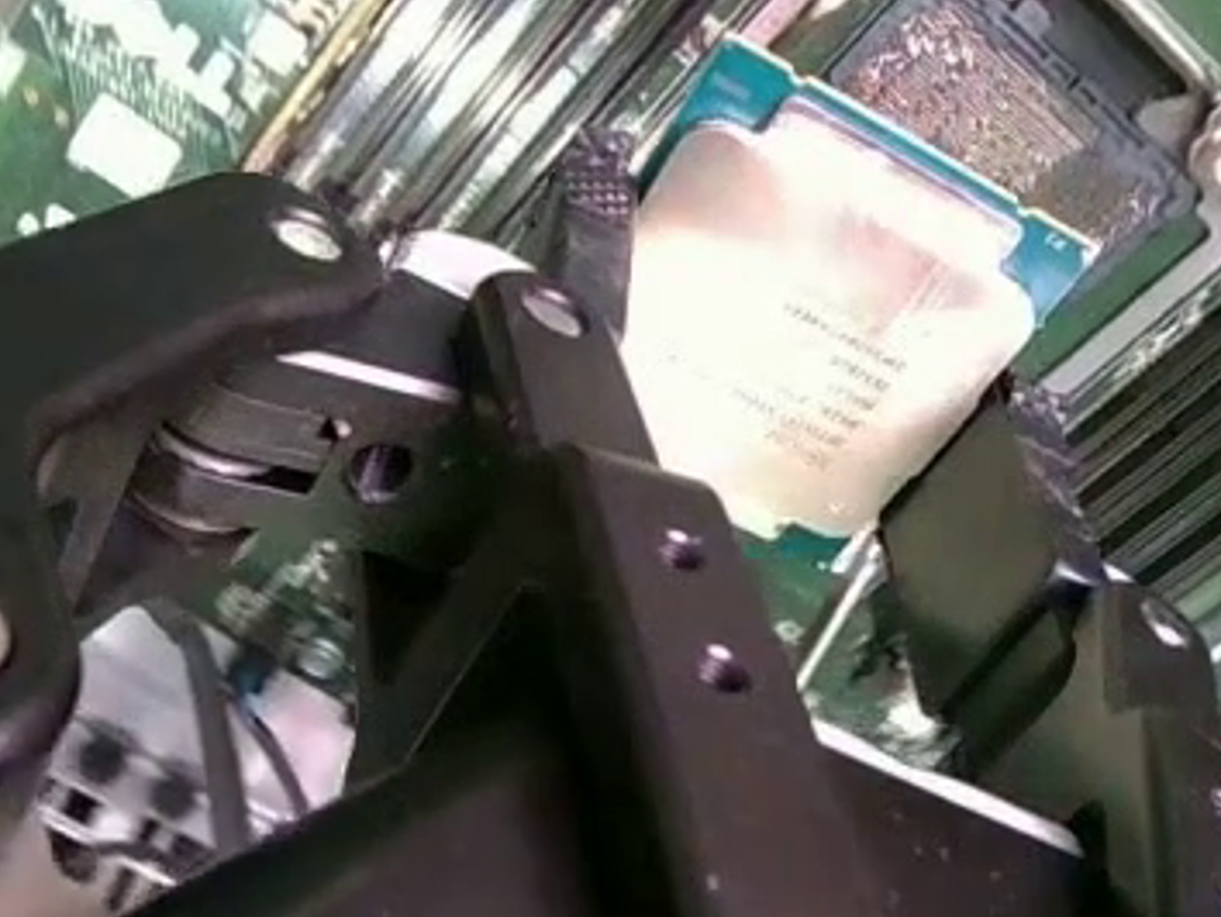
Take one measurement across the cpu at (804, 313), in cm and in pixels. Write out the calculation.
Physical span ~ 4.2 cm
Edges: (637, 209), (965, 414)
Span in pixels = sqrt((965 - 637)**2 + (414 - 209)**2) = 387 px
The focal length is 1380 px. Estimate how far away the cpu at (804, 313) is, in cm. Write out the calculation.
Depth = focal length * physical span / span in pixels = 1380 * 4.2 / 387 = 15.0 cm
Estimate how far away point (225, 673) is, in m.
0.241
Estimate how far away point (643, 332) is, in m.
0.144
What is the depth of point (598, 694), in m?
0.075
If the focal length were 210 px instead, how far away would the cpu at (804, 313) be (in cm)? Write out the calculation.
Depth = focal length * physical span / span in pixels = 210 * 4.2 / 387 = 2.3 cm
